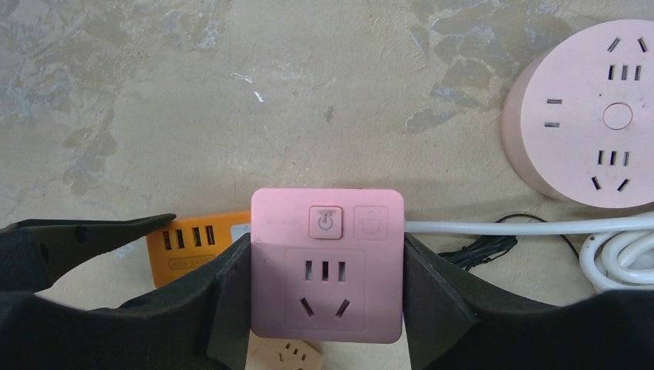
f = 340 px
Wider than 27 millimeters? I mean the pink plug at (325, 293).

Yes.

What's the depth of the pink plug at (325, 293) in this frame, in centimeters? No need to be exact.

12 centimeters.

